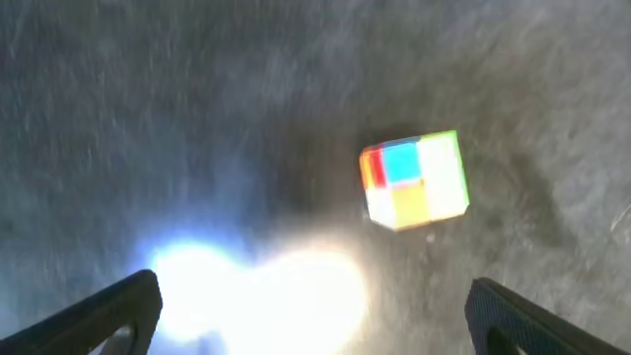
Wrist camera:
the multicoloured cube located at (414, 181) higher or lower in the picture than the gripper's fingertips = higher
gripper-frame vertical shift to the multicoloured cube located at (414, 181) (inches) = 0.9 down
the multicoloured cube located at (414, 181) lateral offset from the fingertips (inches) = 2.4 right
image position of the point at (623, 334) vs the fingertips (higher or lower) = lower
